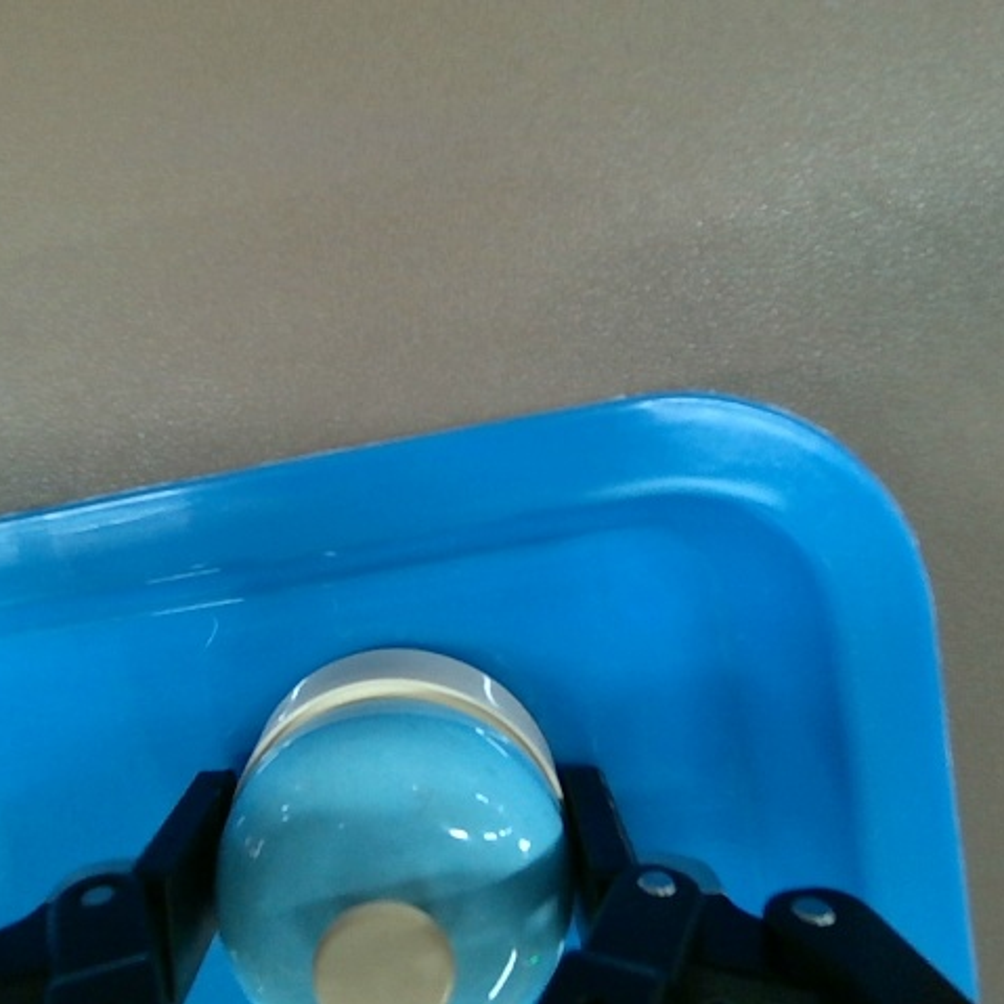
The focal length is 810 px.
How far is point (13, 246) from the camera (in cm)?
14.6
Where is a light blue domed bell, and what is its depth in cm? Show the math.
Pixel: (397, 839)
Opposite edges: (225, 826), (564, 826)
Size in pixels = 564 − 225 = 339 px
Actual size ≈ 5.3 cm
Distance from the camera = focal length × actual size ÷ size in pixels = 810 × 5.3 ÷ 339 = 12.7 cm
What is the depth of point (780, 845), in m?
0.142
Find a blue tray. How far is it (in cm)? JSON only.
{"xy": [764, 627], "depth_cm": 13.5}
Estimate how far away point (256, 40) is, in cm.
13.8
